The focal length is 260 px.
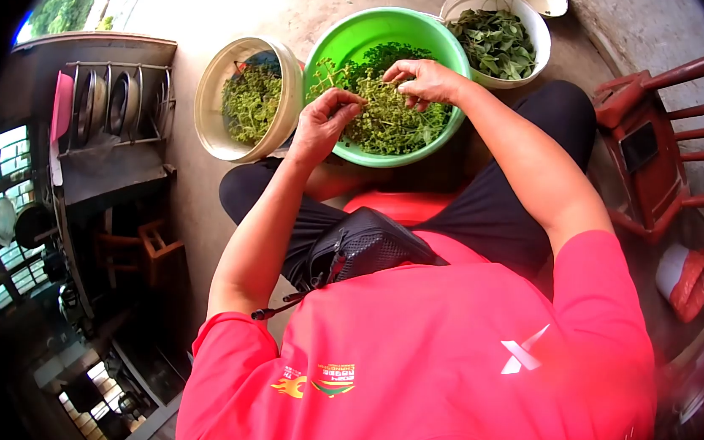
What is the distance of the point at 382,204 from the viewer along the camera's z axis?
581mm

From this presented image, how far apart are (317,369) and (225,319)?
0.132m

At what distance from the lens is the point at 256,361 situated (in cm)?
20.2

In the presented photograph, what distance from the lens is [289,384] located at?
0.575ft

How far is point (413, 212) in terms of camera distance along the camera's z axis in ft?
1.689

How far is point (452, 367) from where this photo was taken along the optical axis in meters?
0.159

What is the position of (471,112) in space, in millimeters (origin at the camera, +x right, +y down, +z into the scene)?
(156, -144, 296)

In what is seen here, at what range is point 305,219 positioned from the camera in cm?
47.8

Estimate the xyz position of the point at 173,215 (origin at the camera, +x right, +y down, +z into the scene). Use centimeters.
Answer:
(-99.3, -2.7, 118.9)

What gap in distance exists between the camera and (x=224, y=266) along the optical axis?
12.19 inches

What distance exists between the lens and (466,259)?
12.87 inches

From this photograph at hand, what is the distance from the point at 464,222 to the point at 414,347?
0.746ft

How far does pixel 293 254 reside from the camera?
45.6cm

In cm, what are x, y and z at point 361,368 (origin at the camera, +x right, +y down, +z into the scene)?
(0.6, 11.6, 17.9)

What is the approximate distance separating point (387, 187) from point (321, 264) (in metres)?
0.399
